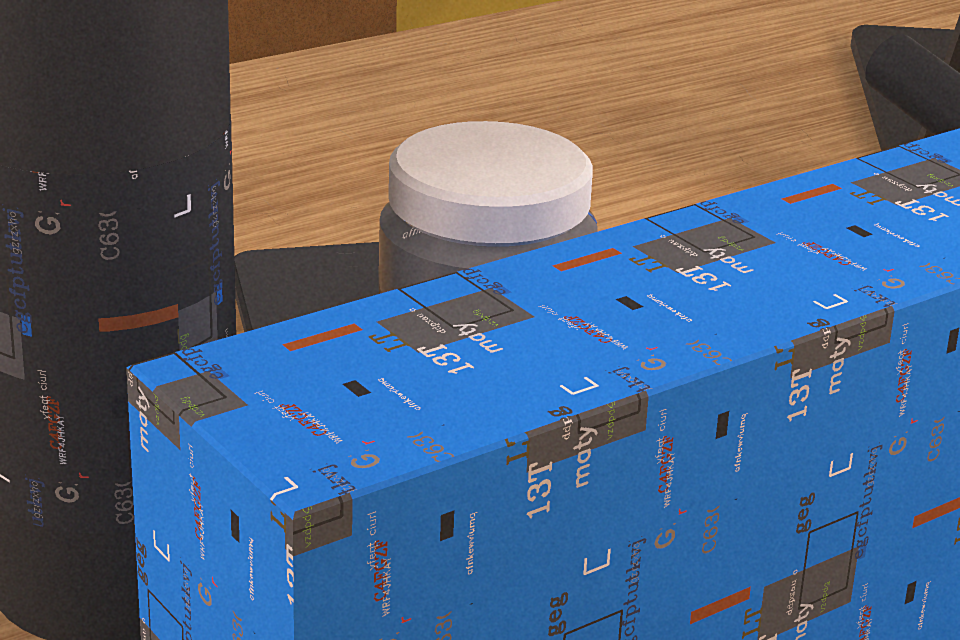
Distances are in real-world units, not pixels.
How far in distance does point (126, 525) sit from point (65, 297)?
0.241ft

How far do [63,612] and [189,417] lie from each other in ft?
0.877

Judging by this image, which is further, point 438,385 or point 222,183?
point 222,183

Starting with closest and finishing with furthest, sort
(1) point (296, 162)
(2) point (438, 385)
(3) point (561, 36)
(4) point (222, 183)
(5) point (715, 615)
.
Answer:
(2) point (438, 385) < (5) point (715, 615) < (4) point (222, 183) < (1) point (296, 162) < (3) point (561, 36)

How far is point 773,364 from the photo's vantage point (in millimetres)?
356

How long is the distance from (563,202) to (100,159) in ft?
0.414

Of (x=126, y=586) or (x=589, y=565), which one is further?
(x=126, y=586)

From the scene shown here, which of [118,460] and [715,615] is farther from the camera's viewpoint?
[118,460]

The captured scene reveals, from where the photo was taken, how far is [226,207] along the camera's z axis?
0.547m

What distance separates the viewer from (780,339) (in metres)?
0.357

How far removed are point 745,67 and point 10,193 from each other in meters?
0.579

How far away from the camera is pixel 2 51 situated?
496 millimetres

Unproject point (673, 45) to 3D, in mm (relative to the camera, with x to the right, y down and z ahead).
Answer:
(102, -144, 1049)

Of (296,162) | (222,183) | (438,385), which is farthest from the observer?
(296,162)

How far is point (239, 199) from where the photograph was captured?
858 millimetres

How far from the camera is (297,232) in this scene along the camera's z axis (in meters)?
0.831

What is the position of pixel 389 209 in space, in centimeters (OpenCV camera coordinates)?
(-2.6, -3.2, 57.1)

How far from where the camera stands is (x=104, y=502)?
555 mm

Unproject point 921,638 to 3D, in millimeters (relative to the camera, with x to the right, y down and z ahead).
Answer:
(94, 68, 423)

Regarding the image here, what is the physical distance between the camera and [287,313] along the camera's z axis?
0.750 m

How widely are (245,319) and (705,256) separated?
1.260 ft

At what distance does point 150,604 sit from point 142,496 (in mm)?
23

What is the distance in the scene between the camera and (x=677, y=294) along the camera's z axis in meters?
0.372
